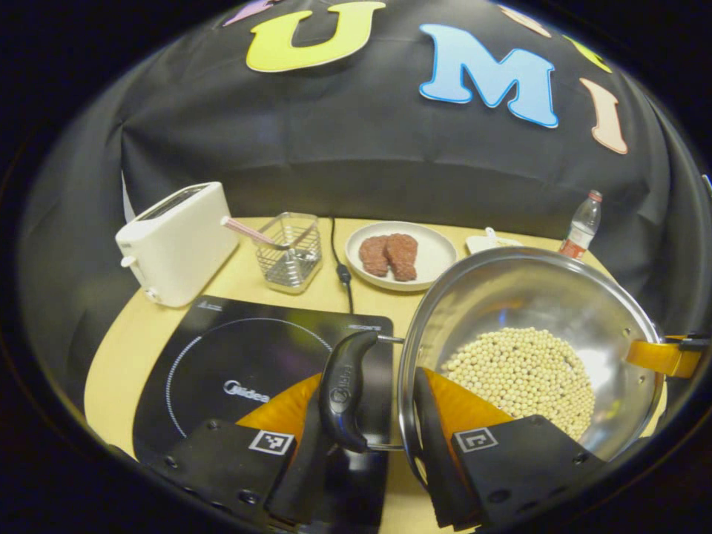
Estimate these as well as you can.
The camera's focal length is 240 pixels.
The white toaster at (179, 242) and the point at (469, 150) are 61.8 centimetres apart.
The picture puts the point at (220, 347) at a depth of 23.6 centimetres.
Between the point at (220, 347) and the point at (317, 331), the distance is 12.3 centimetres.
Relative to the camera, the point at (317, 331) sits at a depth of 25.7 centimetres.
The segment joining the point at (443, 238) and the point at (418, 285) has a length of 17.7 centimetres.
